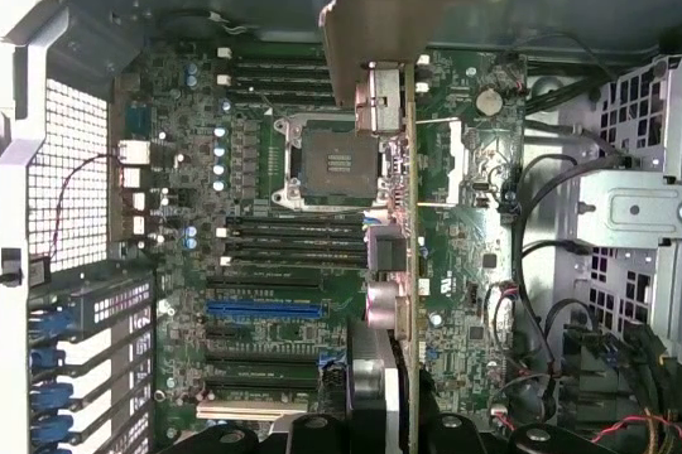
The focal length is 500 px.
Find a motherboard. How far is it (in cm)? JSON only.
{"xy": [263, 183], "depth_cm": 38.6}
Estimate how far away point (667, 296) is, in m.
0.313
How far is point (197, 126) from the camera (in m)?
0.384
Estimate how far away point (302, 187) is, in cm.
38.5
